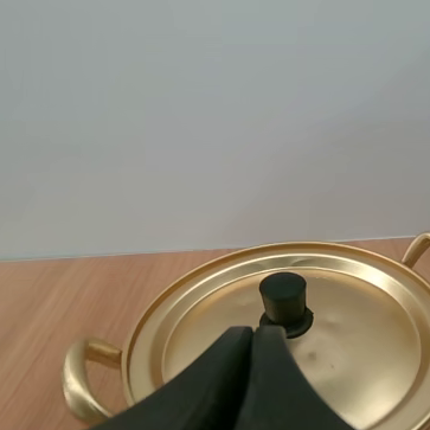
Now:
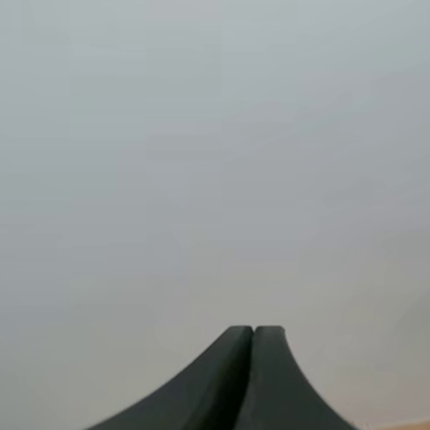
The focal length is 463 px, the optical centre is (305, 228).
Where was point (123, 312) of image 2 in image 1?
[1, 61]
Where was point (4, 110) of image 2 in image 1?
out of view
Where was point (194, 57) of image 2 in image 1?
out of view
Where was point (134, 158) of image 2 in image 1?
out of view
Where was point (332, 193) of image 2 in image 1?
out of view
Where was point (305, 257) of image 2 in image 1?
[238, 24]
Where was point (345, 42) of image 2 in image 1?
out of view
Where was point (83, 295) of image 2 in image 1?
out of view
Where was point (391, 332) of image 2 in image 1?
[326, 136]
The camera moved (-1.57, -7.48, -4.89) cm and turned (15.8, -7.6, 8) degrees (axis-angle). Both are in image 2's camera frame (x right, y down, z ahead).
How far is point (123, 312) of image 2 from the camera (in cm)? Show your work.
In image 1: (1, 61)
Lens distortion: too large to triangulate
Estimated depth ≈ 44.0 cm
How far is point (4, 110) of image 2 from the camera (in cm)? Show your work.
In image 1: out of view, so can't triangulate
Estimated depth ≈ 39.2 cm
